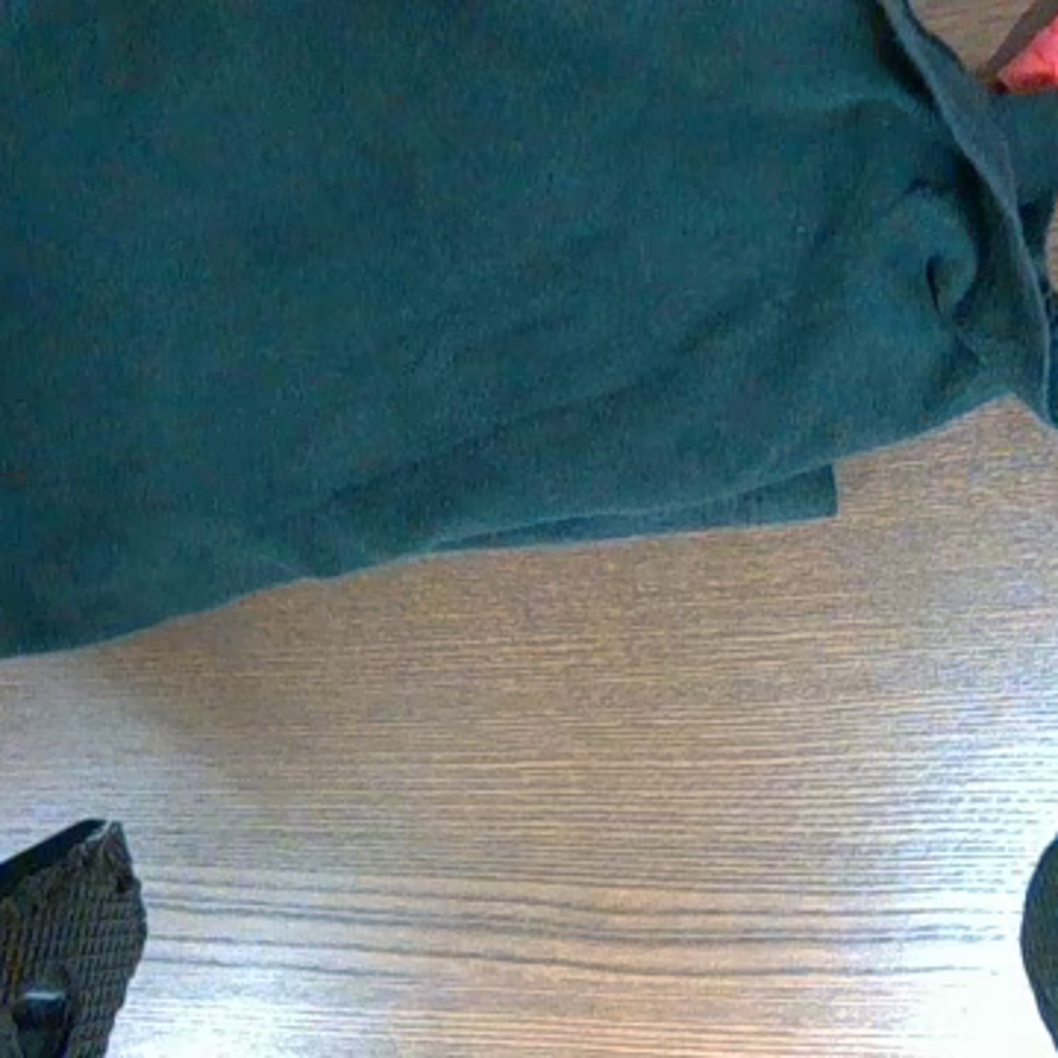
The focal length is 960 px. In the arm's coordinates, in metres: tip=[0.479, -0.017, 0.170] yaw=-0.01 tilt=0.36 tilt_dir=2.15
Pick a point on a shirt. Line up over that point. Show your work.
Shirt: pixel (301, 295)
Where the gripper would land: (715, 567)
Offset right in the image ≈ -0.117 m
Offset up in the image ≈ 0.076 m
Image right, in the arm's axes = (cos(yaw), sin(yaw)) = (cos(-0.01), sin(-0.01)) = (1.000, -0.010)
Image up, in the arm's axes = (-sin(yaw), cos(yaw)) = (0.010, 1.000)
Move = offset right * image right + offset up * image up = -0.117 * (1.000, -0.010) + 0.076 * (0.010, 1.000) = (-0.116, 0.077) m
New position = tip + move = (0.479, -0.017) + (-0.116, 0.077) = (0.363, 0.060) m
Length of the move = sqrt((-0.116)^2 + 0.077^2) = 0.139 m
Lined up before the move (within 0.02 m)? 0.139 >= 0.02, so no
